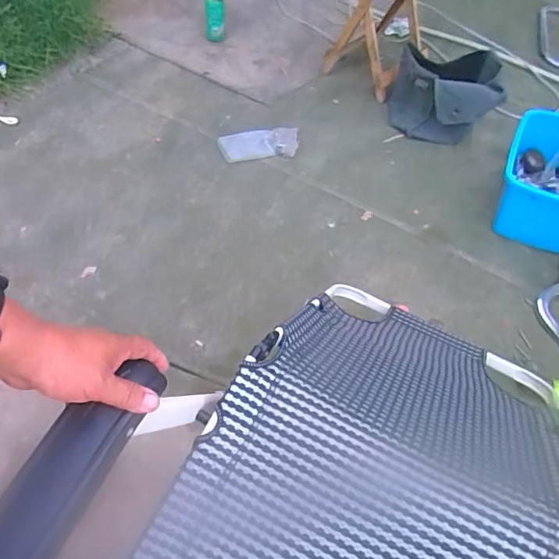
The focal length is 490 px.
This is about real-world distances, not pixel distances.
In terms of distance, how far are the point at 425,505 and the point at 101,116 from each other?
1562 millimetres

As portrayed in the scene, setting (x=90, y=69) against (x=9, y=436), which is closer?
(x=9, y=436)

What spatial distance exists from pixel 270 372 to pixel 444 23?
6.938 feet

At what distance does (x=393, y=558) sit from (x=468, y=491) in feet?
0.409

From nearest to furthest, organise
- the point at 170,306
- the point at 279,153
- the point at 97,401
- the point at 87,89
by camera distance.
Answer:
the point at 97,401, the point at 170,306, the point at 279,153, the point at 87,89

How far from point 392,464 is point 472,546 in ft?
0.419

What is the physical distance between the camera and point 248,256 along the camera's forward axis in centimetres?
131.0

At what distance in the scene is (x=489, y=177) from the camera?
149.0 centimetres

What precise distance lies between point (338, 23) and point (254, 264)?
1376 millimetres

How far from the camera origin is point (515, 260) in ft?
4.398

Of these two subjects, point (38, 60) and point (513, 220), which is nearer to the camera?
point (513, 220)

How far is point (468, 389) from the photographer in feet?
2.840

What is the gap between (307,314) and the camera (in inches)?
34.03

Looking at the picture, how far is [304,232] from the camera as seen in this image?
54.09 inches

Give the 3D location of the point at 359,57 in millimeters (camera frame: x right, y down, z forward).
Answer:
(312, -865, 1890)

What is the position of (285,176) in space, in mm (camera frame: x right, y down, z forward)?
(18, -324, 1520)

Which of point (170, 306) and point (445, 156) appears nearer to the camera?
point (170, 306)

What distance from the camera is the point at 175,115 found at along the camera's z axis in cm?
168.1

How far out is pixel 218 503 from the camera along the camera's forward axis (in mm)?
615

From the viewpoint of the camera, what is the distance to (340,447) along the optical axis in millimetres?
645

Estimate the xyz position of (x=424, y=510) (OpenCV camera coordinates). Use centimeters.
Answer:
(17.8, 28.5, 59.8)

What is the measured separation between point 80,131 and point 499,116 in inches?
56.65

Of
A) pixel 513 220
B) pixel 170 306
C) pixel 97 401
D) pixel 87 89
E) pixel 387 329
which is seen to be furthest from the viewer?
pixel 87 89
